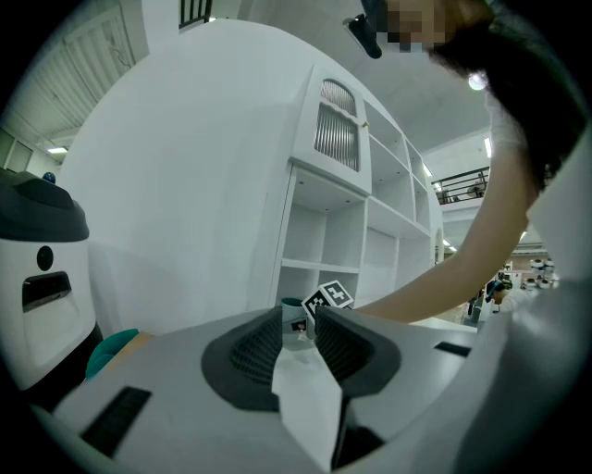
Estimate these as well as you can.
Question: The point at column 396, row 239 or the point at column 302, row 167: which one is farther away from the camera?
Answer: Probably the point at column 396, row 239.

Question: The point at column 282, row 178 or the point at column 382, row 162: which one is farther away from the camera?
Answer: Probably the point at column 382, row 162.

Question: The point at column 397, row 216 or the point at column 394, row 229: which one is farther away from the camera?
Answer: Probably the point at column 394, row 229.

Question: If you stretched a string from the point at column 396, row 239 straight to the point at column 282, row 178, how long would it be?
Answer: It's about 0.98 meters.

